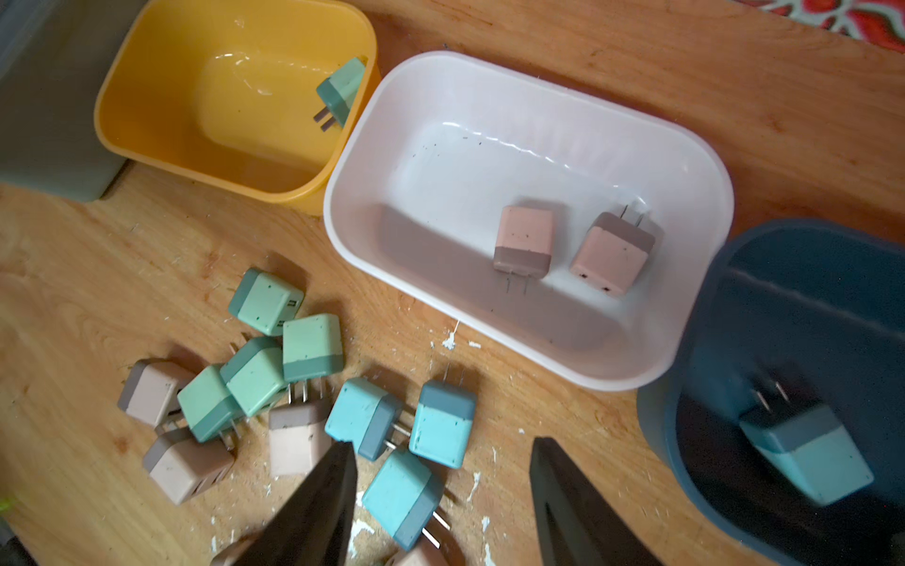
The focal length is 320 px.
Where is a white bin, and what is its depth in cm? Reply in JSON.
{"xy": [441, 170], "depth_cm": 28.6}
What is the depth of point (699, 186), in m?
0.20
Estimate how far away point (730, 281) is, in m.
0.23
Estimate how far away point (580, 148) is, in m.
0.25
